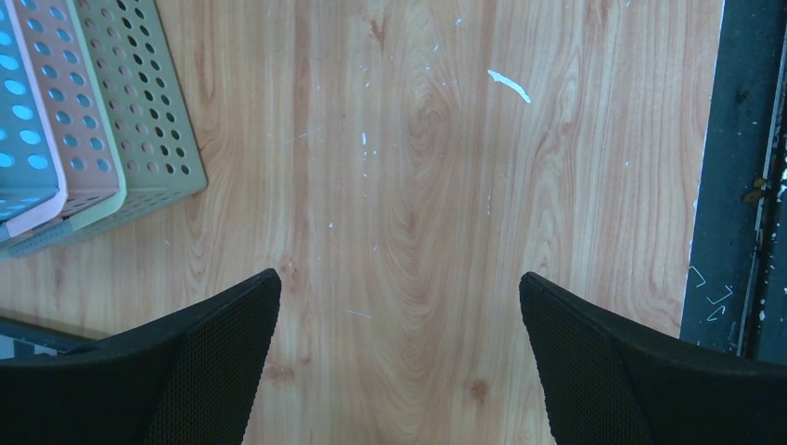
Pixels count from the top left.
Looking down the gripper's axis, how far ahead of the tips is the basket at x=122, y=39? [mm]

About 210 mm.

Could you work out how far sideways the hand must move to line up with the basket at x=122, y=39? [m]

Left by 0.210 m.

